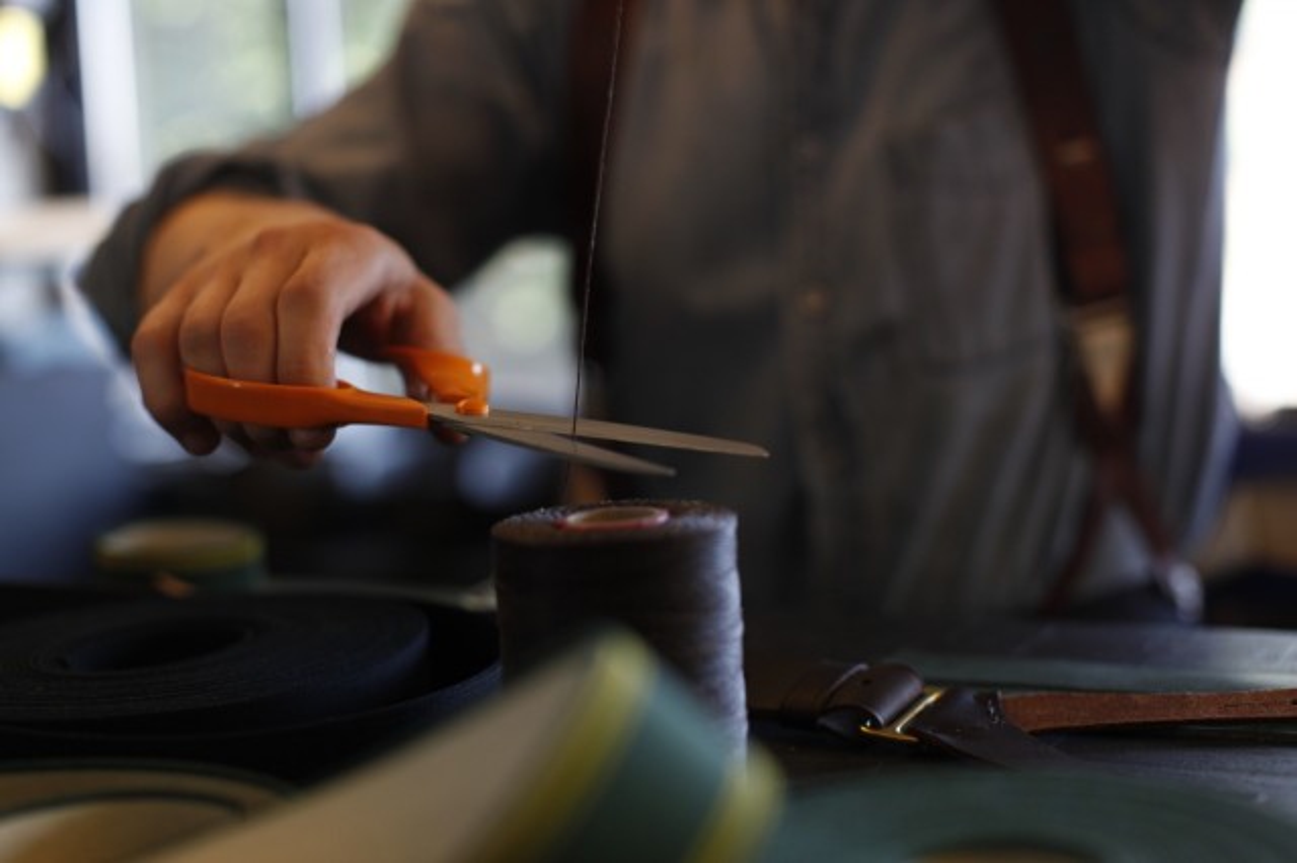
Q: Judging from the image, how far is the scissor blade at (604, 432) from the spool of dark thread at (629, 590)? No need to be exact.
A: 12 cm
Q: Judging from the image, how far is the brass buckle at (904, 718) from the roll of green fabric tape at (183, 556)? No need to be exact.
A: 41 cm
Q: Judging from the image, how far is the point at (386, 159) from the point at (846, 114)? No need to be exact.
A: 24 cm
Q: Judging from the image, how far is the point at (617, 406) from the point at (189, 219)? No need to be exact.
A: 30 cm
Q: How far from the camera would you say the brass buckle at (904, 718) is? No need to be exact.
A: 80 cm
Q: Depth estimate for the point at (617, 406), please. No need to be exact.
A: 129 cm
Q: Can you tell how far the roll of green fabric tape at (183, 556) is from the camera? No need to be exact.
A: 109 cm
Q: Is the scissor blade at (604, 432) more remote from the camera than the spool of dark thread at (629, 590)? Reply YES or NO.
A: YES
